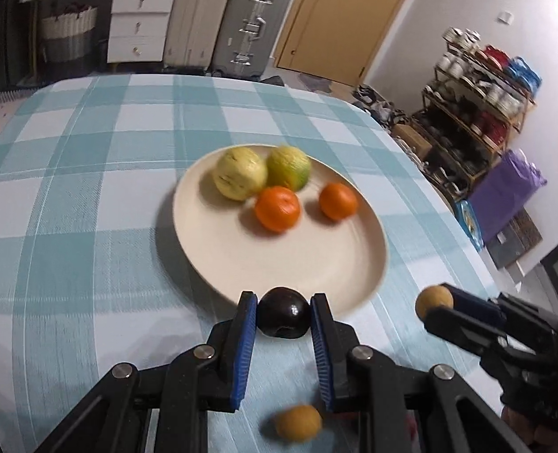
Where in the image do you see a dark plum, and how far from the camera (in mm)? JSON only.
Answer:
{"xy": [283, 313], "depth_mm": 113}

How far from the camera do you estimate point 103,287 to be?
17.3cm

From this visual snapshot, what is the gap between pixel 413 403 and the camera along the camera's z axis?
0.06 m

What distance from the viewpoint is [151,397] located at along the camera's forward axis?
6.0 cm

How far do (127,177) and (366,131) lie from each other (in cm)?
45.1

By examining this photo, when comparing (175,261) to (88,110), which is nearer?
(175,261)

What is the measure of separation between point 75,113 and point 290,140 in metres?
0.33

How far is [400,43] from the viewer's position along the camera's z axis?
1.98 metres

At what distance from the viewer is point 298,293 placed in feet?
0.40

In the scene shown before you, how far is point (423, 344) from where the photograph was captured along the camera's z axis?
0.23m

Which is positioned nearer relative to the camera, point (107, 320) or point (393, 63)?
point (107, 320)

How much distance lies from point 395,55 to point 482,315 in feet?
9.07

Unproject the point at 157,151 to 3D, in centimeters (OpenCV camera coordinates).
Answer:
(-14.1, -8.7, 28.5)

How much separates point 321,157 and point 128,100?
30.8cm

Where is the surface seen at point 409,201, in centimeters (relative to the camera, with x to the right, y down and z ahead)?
(20.4, -3.9, 39.1)

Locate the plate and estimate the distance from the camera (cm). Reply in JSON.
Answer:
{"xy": [361, 288], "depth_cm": 23.4}

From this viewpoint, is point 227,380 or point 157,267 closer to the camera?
point 227,380

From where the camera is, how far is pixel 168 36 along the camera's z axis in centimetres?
127.4

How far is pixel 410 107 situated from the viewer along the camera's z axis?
2.04 metres
